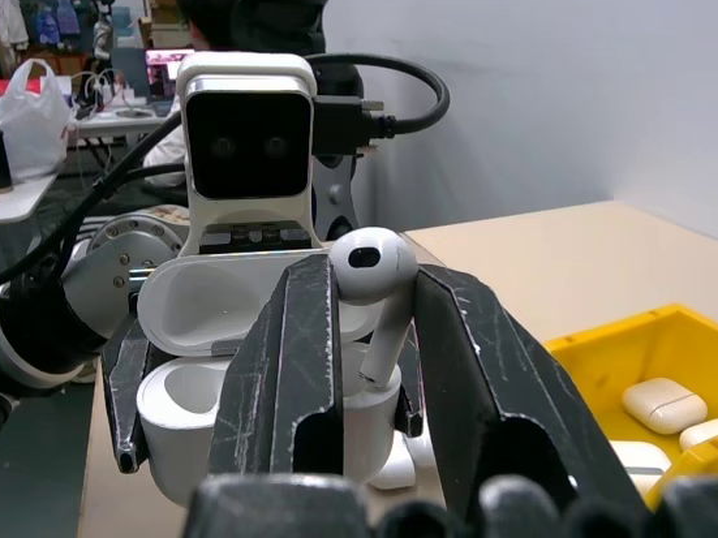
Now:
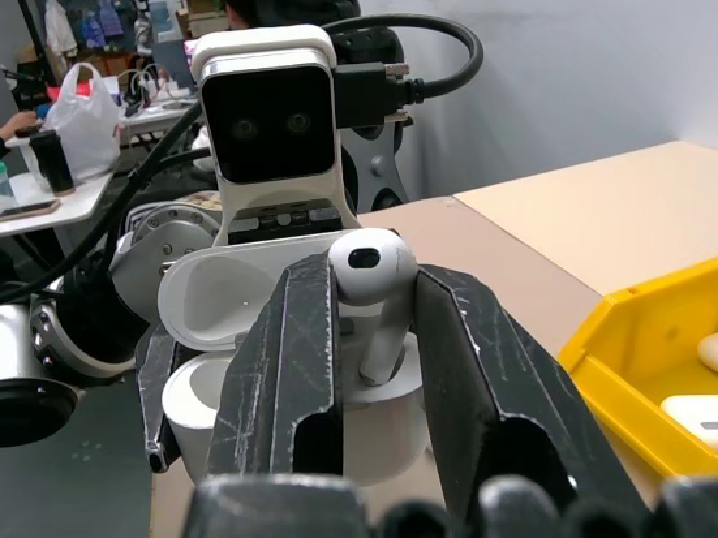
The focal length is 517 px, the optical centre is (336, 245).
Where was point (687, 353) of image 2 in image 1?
[613, 400]
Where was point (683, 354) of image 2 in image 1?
[610, 401]
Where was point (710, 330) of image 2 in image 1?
[635, 380]
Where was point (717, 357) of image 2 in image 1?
[639, 406]
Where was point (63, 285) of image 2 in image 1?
[8, 290]
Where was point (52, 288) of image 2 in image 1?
out of view
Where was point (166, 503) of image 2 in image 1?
[94, 529]
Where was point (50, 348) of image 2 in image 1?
out of view
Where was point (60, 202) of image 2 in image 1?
out of view
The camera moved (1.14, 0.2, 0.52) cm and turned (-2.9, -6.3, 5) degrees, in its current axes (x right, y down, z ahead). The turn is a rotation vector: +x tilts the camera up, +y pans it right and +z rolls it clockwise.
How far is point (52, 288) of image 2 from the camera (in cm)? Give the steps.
In image 1: out of view, so can't triangulate
Depth ≈ 26.4 cm
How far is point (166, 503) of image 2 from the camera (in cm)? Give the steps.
In image 1: (94, 529)
Lens distortion: small
With the camera's turn undone = (94, 529) rotated by (2.9, 6.3, -5) degrees = (188, 501)
Parallax in x = 188 − 166 = 22 px
Pixels from centre = 188 − 336 = -148 px
Depth = (focal length × move right − pixels from centre × move ahead) / parallax = (517 × 1.14 − (-148) × 0.52) / 22 = (589.38 − (-76.96)) / 22 = 666.34 / 22 = 30.3 cm
